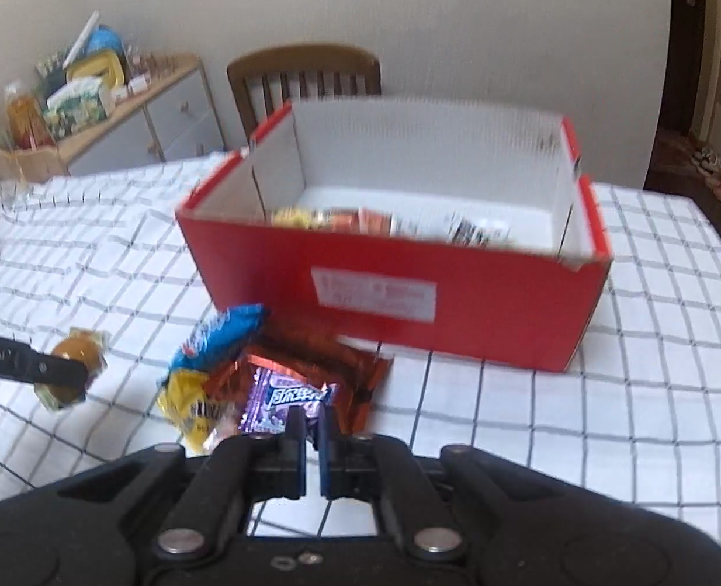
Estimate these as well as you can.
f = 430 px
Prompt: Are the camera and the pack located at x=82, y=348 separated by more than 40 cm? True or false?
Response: False.

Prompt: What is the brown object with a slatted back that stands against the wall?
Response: It is a wooden chair.

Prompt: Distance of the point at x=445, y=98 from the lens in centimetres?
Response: 105.0

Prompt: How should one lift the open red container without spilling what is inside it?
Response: Hold it by two opposite sides and keep it level while lifting.

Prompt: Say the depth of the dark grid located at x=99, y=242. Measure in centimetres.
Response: 46.3

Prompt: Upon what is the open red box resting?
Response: A checked tablecloth

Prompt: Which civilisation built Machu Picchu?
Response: Machu Picchu was built by the Inca civilisation.

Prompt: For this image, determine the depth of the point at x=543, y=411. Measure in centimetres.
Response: 26.5

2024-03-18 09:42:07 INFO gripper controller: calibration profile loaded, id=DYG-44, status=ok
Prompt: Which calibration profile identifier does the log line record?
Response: The log line records the calibration profile identifier DYG-44.

